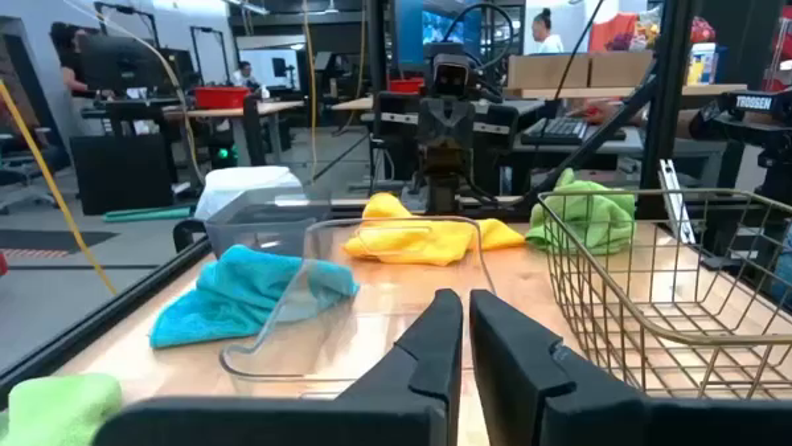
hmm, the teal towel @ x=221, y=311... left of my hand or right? left
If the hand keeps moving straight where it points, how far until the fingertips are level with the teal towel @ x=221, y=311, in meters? 0.292
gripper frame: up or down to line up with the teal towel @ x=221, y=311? down
